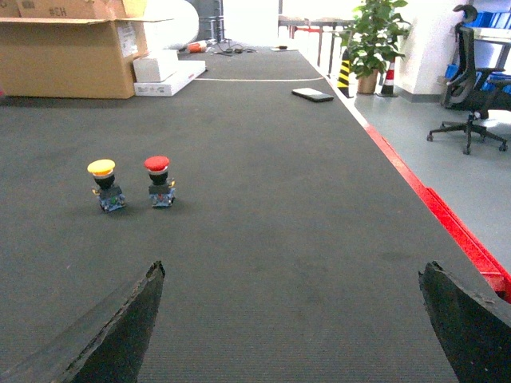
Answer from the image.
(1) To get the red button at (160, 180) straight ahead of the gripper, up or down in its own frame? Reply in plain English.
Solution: In the tool frame, pointing straight at the red button at (160, 180) requires the gripper to move down.
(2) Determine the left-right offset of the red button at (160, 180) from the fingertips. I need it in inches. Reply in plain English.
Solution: I need to move sideways to line up with the red button at (160, 180), and the move is 6.8 inches left.
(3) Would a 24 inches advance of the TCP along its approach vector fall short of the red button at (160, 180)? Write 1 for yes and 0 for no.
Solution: 0
